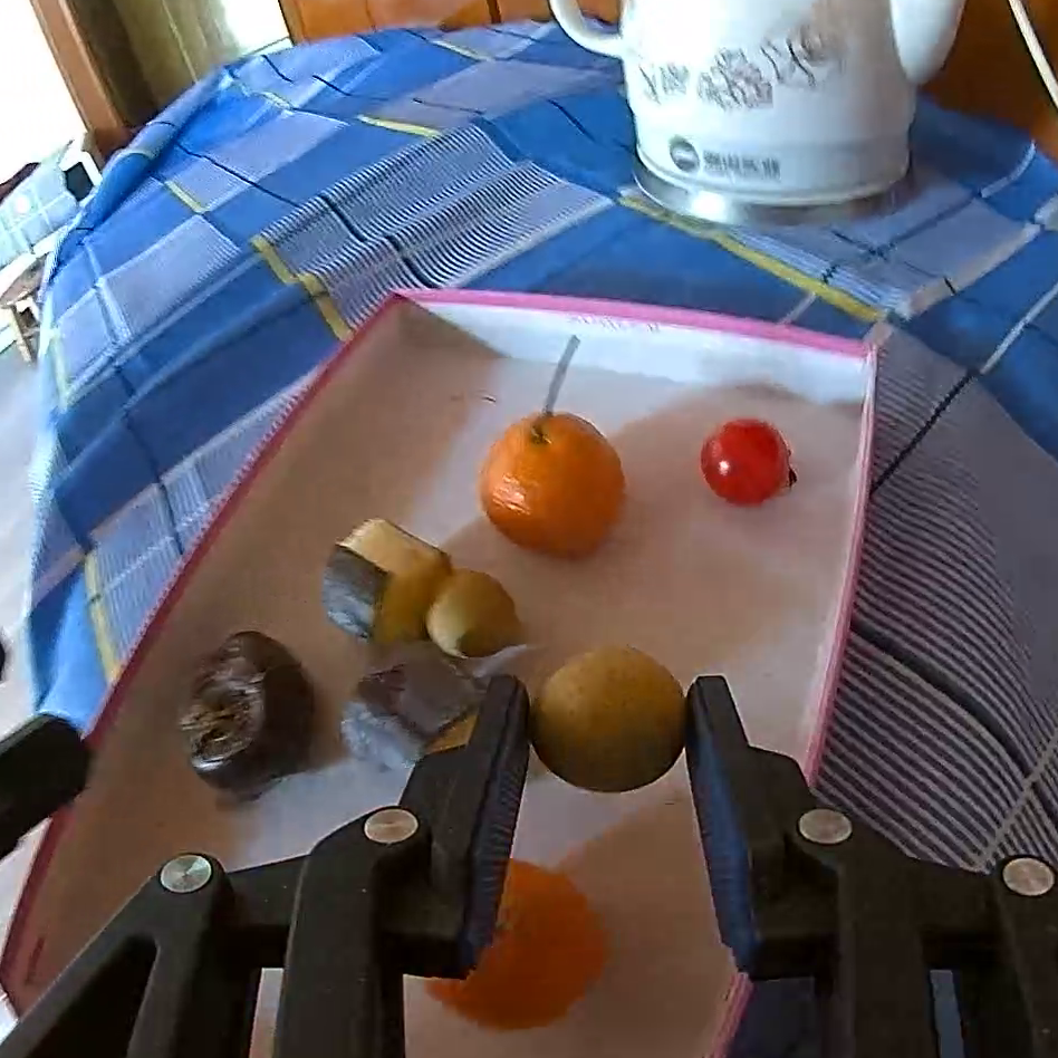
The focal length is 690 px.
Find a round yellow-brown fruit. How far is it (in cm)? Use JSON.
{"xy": [611, 722], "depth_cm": 10.6}
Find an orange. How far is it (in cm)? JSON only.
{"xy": [521, 951], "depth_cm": 11.1}
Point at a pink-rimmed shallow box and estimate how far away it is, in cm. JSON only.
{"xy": [850, 560], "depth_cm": 16.0}
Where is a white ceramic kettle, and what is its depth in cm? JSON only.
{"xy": [767, 58], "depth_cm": 23.6}
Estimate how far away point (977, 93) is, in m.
0.33
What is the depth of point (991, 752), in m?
0.14
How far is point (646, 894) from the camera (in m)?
0.14
